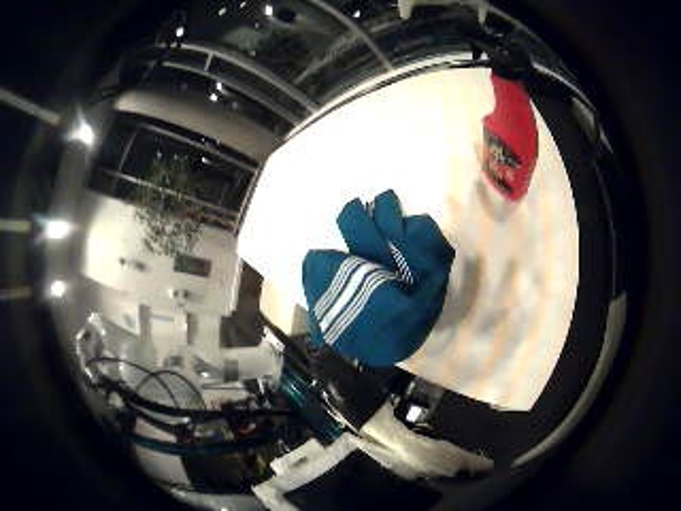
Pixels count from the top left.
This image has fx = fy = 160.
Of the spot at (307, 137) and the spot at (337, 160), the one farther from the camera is the spot at (307, 137).
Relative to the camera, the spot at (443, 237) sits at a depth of 22.3 cm.
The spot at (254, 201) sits 121.0 cm from the camera.
